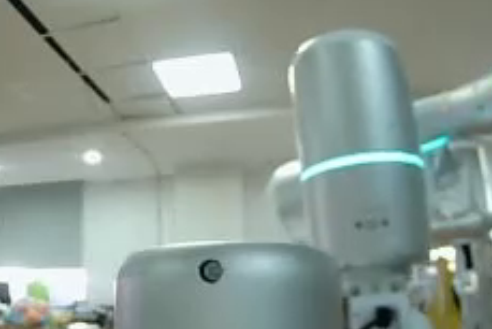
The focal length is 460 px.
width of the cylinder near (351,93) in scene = 9.0 centimeters
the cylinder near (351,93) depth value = 32.9 centimeters
